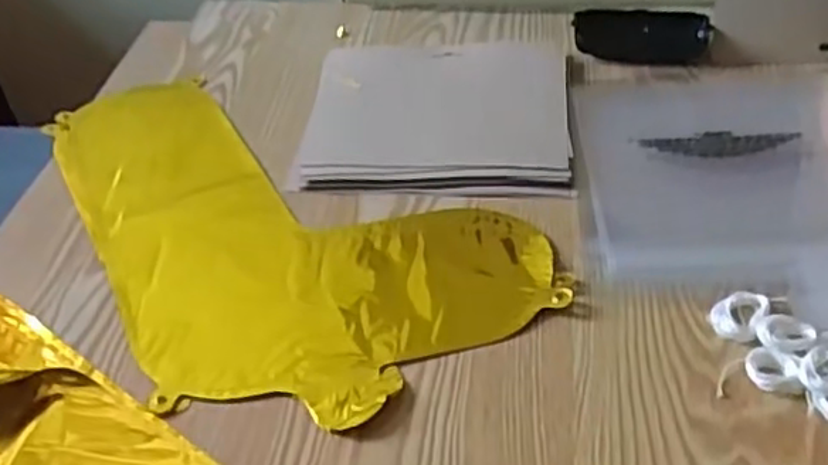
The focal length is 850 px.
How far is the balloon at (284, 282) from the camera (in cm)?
59.6
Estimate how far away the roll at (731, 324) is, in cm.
48.2
